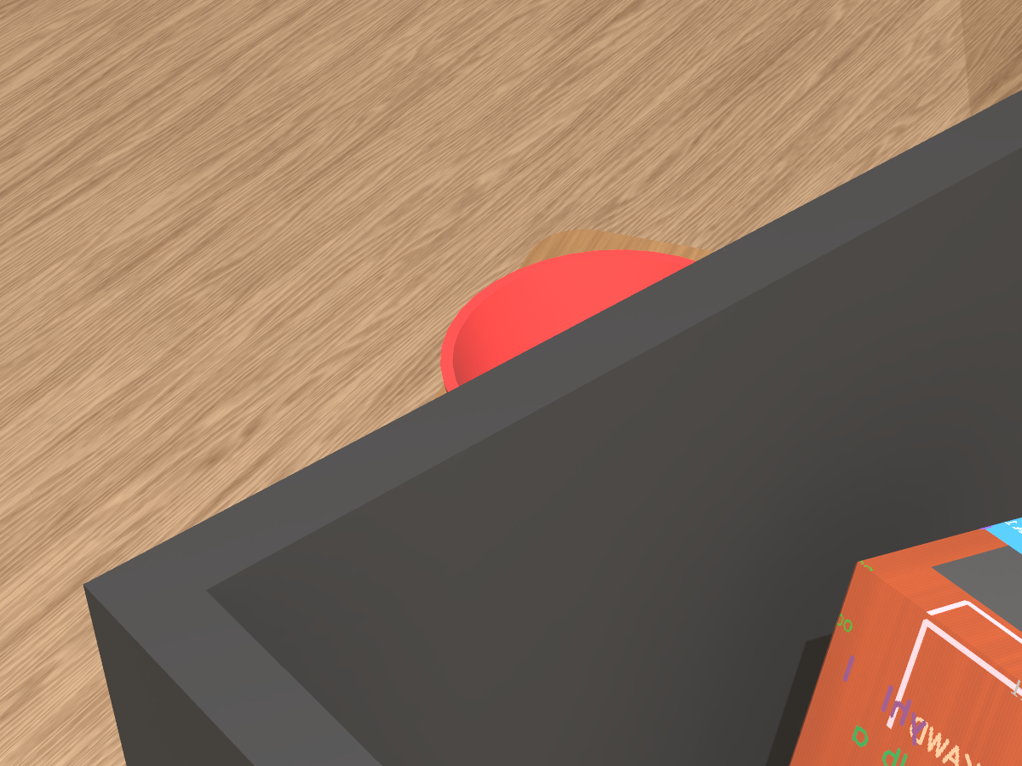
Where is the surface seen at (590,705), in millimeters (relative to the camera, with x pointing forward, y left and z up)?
(368, -13, -51)

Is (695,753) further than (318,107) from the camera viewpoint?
No

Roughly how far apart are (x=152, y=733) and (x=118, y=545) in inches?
62.49

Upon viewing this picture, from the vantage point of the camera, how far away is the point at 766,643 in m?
0.39

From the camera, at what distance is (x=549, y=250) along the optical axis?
0.73 meters

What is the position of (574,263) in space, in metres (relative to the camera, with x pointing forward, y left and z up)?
(0.594, -0.016, 0.030)

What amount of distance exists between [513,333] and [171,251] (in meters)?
1.62

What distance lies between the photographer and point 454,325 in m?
0.57

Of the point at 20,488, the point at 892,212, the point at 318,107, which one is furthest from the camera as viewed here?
the point at 318,107

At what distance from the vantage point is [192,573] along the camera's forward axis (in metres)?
0.30

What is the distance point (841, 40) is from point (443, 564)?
213.8cm

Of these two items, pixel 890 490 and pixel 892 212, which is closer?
pixel 892 212

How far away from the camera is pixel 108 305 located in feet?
6.96

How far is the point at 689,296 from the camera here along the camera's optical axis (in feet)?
1.13

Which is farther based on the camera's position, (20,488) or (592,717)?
(20,488)

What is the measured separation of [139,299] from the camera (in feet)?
6.97

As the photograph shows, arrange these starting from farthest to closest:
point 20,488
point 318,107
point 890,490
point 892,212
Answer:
point 318,107, point 20,488, point 890,490, point 892,212

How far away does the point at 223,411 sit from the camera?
1.99m

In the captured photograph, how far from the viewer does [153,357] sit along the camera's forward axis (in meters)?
2.06

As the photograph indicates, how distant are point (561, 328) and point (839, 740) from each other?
25.2 cm

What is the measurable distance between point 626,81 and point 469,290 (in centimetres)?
37.5

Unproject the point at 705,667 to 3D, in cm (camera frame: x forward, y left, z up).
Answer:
(38.4, -3.2, -4.7)

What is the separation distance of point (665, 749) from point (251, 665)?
117mm
